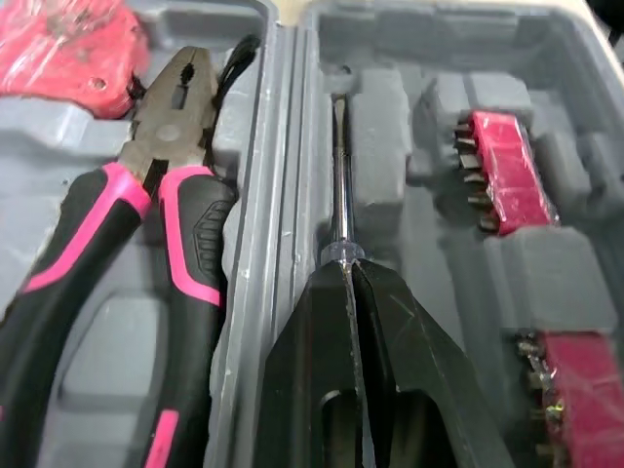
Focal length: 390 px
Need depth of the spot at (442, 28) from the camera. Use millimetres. It's roughly 154 mm from the lens.
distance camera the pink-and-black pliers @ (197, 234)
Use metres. Roughly 0.104 m.
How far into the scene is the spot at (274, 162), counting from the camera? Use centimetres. Roughly 11.5 cm from the viewpoint.
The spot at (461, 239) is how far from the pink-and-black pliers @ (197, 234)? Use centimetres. Around 7.7 cm, point to point.
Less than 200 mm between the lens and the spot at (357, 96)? yes
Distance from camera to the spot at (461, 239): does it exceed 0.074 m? yes
